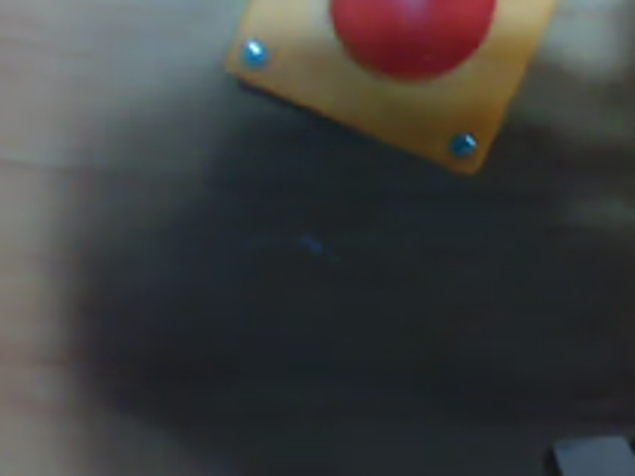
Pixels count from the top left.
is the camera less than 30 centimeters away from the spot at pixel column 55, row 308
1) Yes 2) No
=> 2) No
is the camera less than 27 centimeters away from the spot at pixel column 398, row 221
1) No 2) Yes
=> 1) No
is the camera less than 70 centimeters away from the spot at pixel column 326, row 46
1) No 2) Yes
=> 2) Yes
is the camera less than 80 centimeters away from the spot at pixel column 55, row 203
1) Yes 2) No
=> 1) Yes
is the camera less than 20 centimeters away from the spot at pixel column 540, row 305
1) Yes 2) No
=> 2) No
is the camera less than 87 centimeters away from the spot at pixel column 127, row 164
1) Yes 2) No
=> 1) Yes
